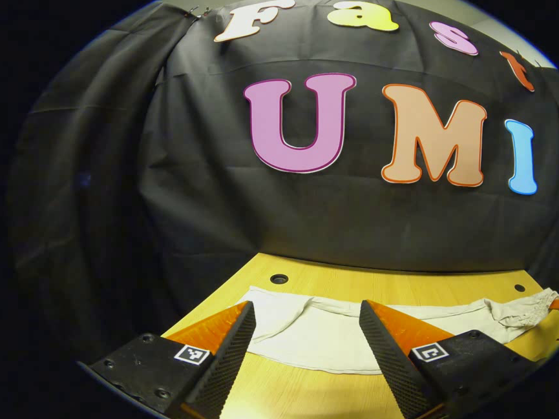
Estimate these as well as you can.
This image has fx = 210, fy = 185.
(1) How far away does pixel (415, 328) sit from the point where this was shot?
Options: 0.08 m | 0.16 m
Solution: 0.08 m
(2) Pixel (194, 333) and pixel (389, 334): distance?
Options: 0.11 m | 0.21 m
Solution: 0.11 m
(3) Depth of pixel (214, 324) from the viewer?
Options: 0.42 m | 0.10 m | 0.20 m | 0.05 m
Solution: 0.10 m
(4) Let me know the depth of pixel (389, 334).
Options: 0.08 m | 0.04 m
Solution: 0.08 m
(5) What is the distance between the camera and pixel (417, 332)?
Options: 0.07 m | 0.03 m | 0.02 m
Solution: 0.07 m
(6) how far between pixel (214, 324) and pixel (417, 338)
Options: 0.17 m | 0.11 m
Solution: 0.11 m
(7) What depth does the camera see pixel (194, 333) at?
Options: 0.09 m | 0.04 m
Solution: 0.09 m
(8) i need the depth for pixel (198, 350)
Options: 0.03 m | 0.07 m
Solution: 0.07 m
